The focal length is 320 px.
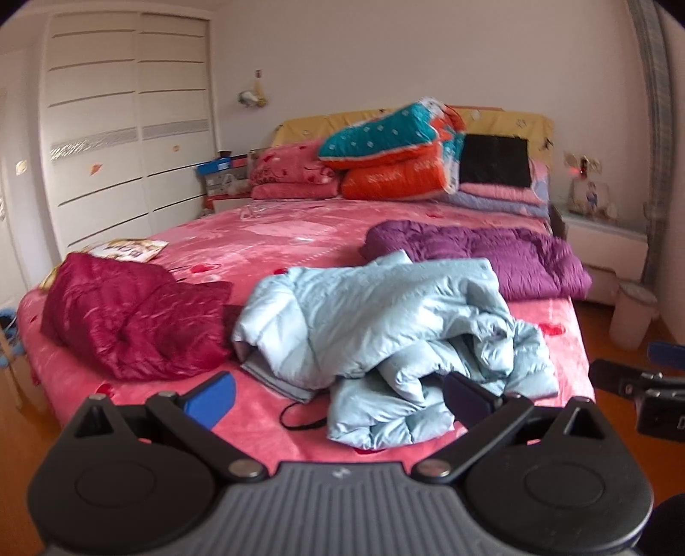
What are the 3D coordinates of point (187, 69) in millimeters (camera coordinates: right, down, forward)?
(-1358, -2056, 2052)

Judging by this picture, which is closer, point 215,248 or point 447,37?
point 215,248

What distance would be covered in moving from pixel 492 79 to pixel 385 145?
911 millimetres

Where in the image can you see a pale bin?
(634, 316)

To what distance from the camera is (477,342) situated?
333 mm

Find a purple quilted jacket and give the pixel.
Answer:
(483, 252)

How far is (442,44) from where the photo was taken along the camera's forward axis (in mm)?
1420

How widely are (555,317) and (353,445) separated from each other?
1.385ft

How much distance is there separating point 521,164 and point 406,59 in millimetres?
1027

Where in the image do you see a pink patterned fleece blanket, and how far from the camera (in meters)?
[299,231], 1.119 meters

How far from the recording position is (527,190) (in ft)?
4.155

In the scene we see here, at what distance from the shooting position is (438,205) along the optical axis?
4.798 ft

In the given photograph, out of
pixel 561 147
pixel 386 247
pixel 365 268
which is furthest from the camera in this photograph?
pixel 561 147

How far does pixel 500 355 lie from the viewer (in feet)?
1.061

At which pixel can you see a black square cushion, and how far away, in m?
[495, 160], 1.332 m

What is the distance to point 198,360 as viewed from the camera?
1.306ft

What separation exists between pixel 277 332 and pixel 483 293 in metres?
0.270

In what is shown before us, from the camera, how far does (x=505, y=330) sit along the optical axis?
323 mm

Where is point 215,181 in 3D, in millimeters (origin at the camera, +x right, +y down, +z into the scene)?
(-1101, -1059, 2548)

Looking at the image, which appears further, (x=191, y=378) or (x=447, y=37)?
(x=447, y=37)

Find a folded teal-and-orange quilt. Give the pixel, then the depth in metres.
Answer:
(398, 154), 1.351 metres

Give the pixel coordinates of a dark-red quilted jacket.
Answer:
(128, 316)

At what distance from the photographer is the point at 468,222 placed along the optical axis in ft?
3.897
